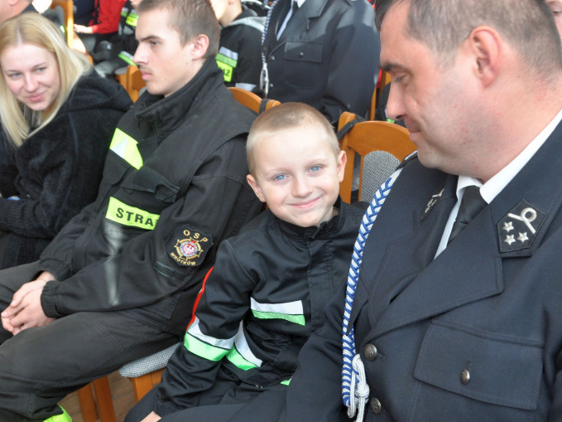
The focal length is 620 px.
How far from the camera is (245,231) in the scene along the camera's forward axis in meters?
1.46

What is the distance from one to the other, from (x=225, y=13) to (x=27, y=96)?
1679 mm

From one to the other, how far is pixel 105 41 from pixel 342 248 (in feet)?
14.5

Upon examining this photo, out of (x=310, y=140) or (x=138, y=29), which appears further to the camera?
(x=138, y=29)

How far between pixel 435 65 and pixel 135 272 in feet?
3.45

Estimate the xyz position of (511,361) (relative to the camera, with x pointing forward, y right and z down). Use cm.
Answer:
(80, 30, 19)

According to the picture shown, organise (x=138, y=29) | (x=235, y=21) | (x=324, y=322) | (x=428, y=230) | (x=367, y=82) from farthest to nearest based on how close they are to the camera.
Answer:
(x=235, y=21) > (x=367, y=82) > (x=138, y=29) > (x=324, y=322) > (x=428, y=230)

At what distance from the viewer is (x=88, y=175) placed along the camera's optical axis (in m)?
2.03

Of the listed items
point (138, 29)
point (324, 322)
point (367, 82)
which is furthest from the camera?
point (367, 82)

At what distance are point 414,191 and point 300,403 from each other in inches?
17.0

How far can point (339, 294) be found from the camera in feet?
3.85

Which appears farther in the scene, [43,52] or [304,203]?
[43,52]

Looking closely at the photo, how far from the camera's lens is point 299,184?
54.0 inches

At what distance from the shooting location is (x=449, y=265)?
0.89 meters

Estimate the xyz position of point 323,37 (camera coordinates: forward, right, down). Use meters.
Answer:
(2.66, 0.18, -0.74)

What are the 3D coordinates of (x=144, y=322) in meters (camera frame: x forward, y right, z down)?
(1.62, -0.35, 0.29)

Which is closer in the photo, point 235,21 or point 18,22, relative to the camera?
point 18,22

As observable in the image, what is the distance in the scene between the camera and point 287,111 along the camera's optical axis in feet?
4.69

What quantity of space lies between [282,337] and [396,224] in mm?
504

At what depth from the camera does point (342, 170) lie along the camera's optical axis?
1478mm

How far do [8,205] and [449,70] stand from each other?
5.47 ft

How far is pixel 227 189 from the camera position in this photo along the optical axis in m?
1.61

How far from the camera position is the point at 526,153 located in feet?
2.91
